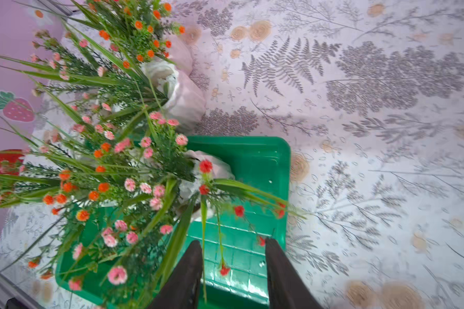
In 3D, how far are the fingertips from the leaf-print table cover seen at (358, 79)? Straight-line range from the fingertips to the leaf-print table cover seen at (358, 79): 11.2 in.
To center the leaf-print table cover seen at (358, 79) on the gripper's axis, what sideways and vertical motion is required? To center the leaf-print table cover seen at (358, 79) on the tool axis, the gripper moves 7.2 in right and 2.5 in up.
